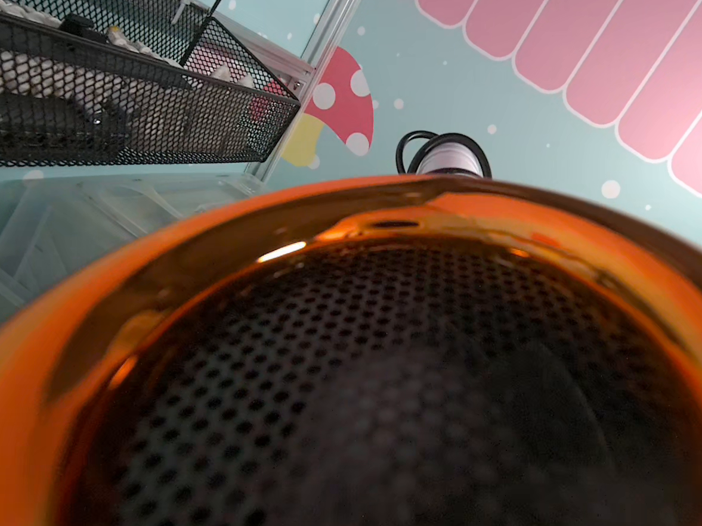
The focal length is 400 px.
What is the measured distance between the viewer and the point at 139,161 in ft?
1.053

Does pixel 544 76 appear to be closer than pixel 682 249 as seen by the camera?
No

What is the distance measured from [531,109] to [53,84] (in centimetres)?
65.3

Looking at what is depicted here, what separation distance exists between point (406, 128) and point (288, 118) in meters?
0.345

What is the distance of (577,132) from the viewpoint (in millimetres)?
635

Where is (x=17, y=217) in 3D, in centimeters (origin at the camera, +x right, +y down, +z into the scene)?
(-32.7, -4.6, 44.3)

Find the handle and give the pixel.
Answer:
[444,156]

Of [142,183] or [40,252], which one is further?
[142,183]

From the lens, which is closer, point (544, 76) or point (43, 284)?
point (43, 284)

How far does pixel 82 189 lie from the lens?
456 millimetres

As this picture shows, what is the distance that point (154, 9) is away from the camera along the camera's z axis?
15.99 inches

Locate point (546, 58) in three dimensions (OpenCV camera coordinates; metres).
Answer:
(0.339, -0.332, 0.625)

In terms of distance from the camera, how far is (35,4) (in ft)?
1.075

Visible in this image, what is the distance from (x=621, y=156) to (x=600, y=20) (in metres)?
0.217

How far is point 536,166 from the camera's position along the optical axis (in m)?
0.669

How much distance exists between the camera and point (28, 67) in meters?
0.229

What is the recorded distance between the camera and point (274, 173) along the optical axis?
2.726 ft

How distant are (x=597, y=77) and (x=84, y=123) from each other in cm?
70.8
